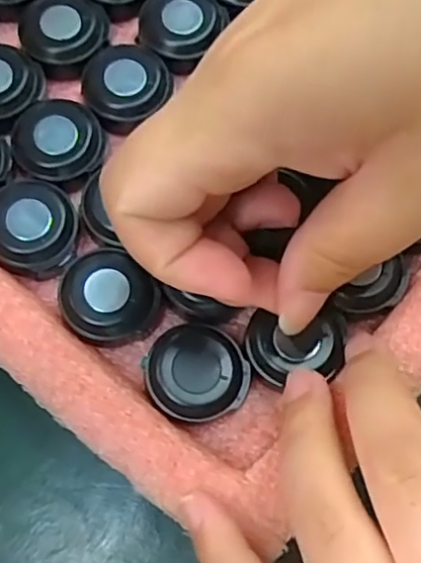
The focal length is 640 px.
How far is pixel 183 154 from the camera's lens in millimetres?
139

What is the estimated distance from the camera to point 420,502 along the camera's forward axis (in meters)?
0.136

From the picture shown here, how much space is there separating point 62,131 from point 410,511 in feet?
0.497

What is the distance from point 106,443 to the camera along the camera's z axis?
0.574 feet

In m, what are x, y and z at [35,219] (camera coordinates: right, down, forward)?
(-0.055, -0.019, 0.198)

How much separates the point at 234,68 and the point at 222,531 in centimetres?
10.9

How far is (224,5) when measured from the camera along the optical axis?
0.762 feet

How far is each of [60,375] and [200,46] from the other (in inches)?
4.84

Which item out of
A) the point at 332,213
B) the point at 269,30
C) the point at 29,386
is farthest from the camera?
the point at 29,386

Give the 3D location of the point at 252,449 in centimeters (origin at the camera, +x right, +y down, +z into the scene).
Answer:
(1.3, 5.1, 19.1)

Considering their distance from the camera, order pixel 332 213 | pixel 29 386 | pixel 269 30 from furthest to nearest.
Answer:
pixel 29 386
pixel 332 213
pixel 269 30

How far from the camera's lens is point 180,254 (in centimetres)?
15.6

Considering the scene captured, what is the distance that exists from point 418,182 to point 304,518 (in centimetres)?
7.9

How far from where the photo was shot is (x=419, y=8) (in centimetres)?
12.2

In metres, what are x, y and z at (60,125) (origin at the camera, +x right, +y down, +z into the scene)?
(-0.048, -0.050, 0.209)

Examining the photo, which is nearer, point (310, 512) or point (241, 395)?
point (310, 512)

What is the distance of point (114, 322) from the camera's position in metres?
0.190

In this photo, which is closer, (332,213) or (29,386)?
(332,213)

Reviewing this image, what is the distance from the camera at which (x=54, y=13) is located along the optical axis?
0.731ft

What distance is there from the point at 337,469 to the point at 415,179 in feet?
0.225

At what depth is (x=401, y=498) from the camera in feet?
0.451

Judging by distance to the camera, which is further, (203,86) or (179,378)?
(179,378)

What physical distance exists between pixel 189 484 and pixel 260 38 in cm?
11.3
